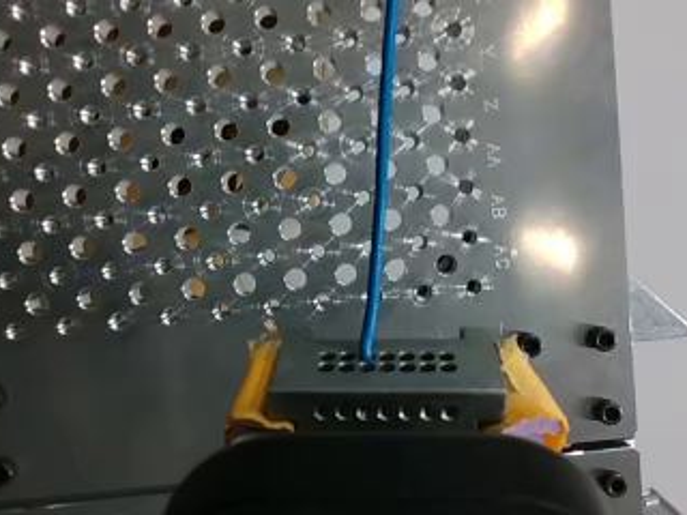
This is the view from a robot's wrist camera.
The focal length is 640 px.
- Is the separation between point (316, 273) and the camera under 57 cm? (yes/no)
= Yes
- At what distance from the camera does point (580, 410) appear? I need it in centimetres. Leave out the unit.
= 25.7
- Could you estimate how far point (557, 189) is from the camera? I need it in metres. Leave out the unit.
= 0.252
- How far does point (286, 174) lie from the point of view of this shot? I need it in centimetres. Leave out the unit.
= 25.3
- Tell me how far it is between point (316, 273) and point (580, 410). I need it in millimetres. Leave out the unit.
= 120
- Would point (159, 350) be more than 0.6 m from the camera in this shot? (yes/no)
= No
